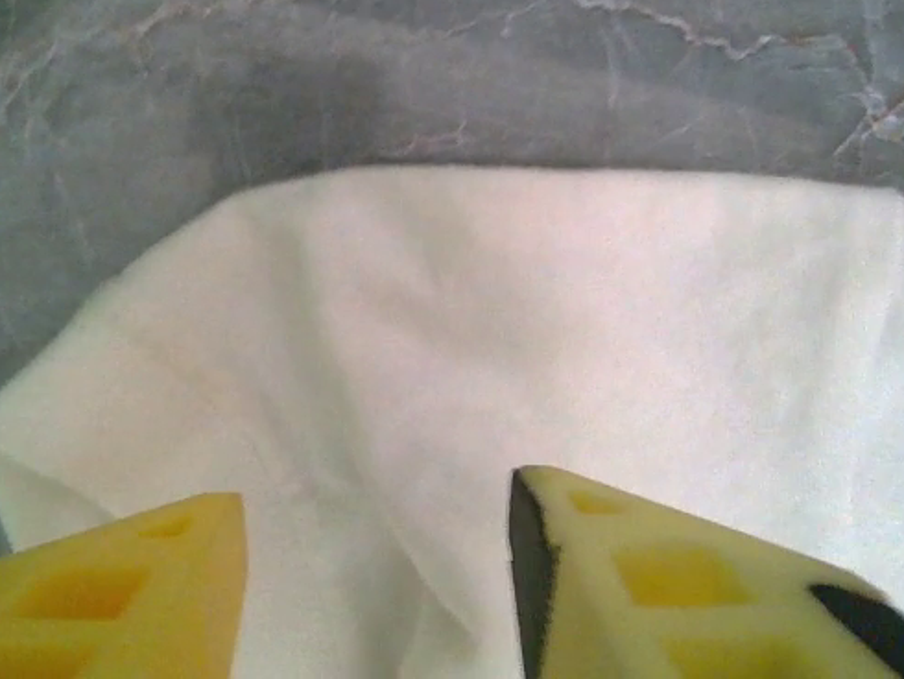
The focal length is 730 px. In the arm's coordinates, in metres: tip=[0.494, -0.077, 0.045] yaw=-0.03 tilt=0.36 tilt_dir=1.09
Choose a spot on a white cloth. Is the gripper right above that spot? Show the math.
White cloth: at (347, 347)
Where the gripper would land: (349, 426)
Gap right in the picture: about 0.001 m
Gap up in the picture: about 0.013 m
Picture right, in the arm's axes = (cos(yaw), sin(yaw)) = (cos(-0.03), sin(-0.03)) = (1.000, -0.030)
Picture up, in the arm's axes = (-sin(yaw), cos(yaw)) = (0.030, 1.000)
Move = gap right * picture right + gap up * picture up = 0.001 * (1.000, -0.030) + 0.013 * (0.030, 1.000) = (0.001, 0.013) m
Goal = tip + move = (0.494, -0.077) + (0.001, 0.013) = (0.495, -0.064) m
Distance to move = sqrt(0.001^2 + 0.013^2) = 0.013 m
Lined up (within 0.02 m)? 0.013 < 0.02, so yes
